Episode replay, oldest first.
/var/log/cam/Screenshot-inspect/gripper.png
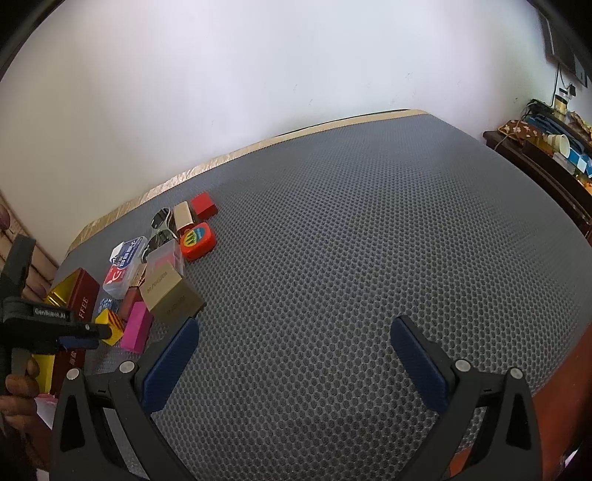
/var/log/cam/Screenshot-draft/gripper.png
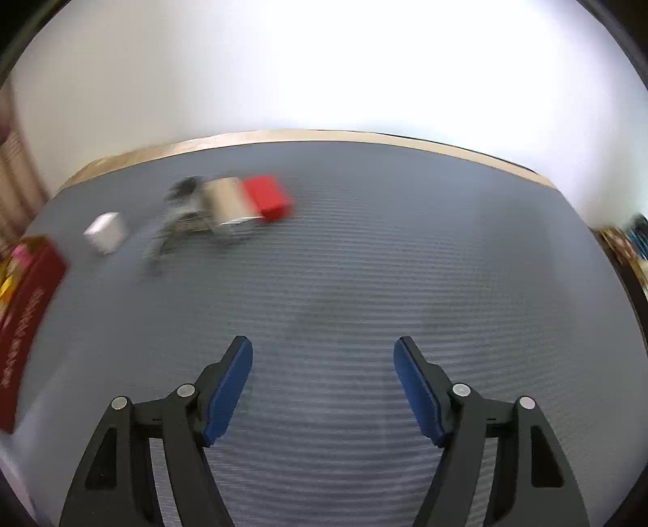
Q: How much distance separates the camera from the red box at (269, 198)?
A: 0.186 m
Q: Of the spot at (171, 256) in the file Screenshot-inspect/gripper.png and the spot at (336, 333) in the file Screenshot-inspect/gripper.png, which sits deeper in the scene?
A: the spot at (171, 256) in the file Screenshot-inspect/gripper.png
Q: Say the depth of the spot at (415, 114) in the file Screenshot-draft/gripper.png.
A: 0.324 m
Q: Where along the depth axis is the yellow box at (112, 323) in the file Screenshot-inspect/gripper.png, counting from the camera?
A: 0.191 m
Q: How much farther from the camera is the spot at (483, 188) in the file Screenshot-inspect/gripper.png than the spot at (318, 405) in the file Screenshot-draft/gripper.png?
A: 0.114 m
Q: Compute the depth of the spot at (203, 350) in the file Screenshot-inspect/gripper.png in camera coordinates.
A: 0.185 m
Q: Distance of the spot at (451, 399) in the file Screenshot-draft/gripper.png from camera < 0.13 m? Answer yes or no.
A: yes
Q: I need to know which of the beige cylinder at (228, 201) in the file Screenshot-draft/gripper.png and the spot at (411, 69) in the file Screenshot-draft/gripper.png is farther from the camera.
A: the spot at (411, 69) in the file Screenshot-draft/gripper.png
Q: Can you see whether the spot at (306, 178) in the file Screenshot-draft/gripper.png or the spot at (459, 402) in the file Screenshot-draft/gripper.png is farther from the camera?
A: the spot at (306, 178) in the file Screenshot-draft/gripper.png
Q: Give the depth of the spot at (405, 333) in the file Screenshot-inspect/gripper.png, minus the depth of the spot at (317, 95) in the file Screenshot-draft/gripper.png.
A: -0.223 m
